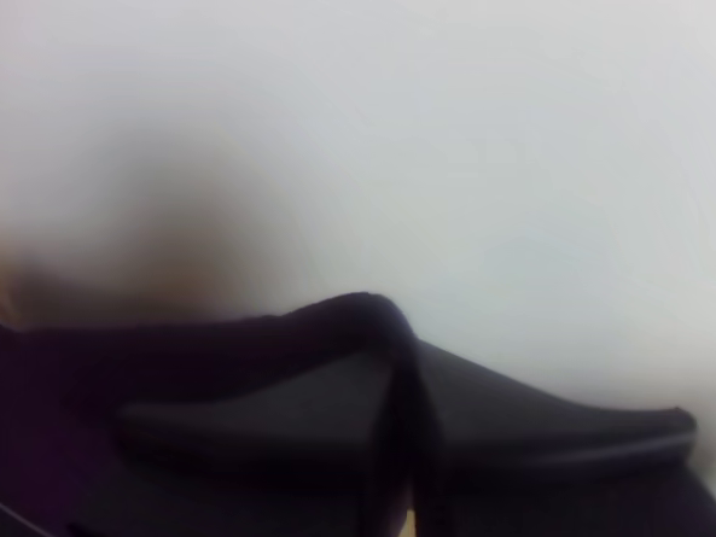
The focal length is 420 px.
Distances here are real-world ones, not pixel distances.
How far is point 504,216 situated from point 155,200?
26.0 cm

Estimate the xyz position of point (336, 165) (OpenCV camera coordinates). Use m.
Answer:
(-0.014, -0.063, 0.250)

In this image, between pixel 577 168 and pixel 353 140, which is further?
pixel 353 140

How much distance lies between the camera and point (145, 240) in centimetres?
32.3

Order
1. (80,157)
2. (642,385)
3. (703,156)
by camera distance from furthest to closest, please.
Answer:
(80,157)
(642,385)
(703,156)

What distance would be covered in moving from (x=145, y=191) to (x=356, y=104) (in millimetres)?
188

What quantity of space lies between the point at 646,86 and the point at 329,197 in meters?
0.204

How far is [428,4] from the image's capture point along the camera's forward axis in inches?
7.50

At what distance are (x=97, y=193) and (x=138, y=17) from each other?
0.160 m

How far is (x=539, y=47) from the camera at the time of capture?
18.3 cm

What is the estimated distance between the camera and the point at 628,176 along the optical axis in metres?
0.200

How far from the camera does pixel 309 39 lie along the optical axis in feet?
0.711

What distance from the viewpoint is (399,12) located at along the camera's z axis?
0.197 metres

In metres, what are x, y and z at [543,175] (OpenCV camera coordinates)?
(0.107, -0.054, 0.219)

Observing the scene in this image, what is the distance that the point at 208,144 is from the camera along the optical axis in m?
0.264

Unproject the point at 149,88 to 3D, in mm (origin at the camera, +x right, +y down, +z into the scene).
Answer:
(-157, -127, 256)

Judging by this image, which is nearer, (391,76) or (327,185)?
(391,76)

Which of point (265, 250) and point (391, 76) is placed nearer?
point (391, 76)

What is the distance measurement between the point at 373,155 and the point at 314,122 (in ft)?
0.137

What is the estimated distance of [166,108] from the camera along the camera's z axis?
260mm

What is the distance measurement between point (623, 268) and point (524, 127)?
11.4 cm

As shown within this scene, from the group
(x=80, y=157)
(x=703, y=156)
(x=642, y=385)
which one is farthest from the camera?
(x=80, y=157)

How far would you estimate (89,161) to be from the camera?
0.304m
